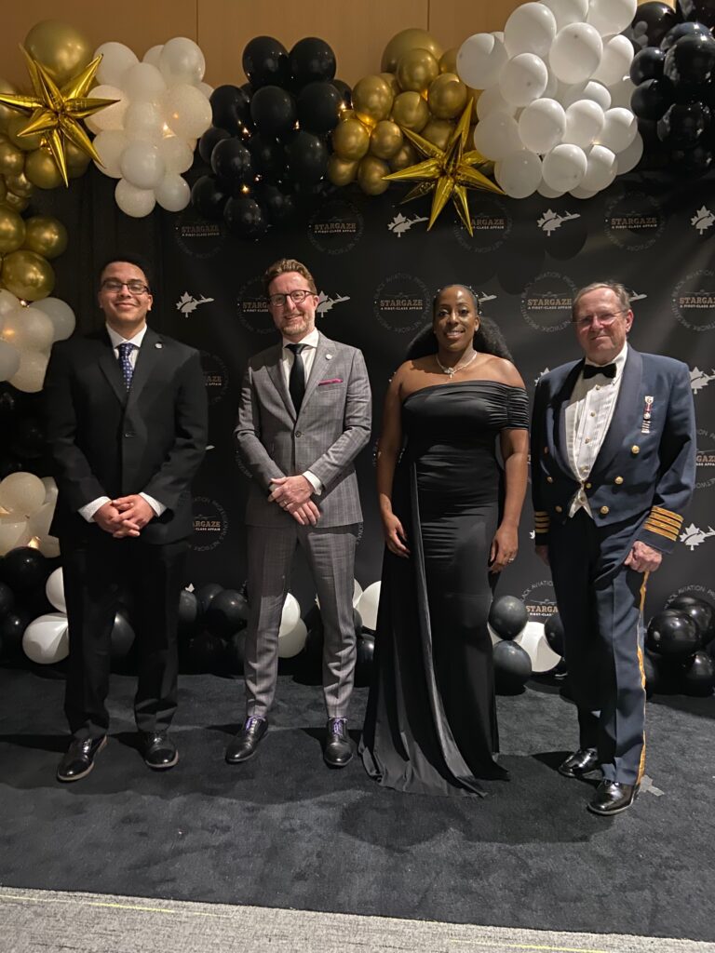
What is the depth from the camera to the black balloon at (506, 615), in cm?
377.3
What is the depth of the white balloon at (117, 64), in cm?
373.8
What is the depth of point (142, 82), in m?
3.676
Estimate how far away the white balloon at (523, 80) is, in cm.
327.9
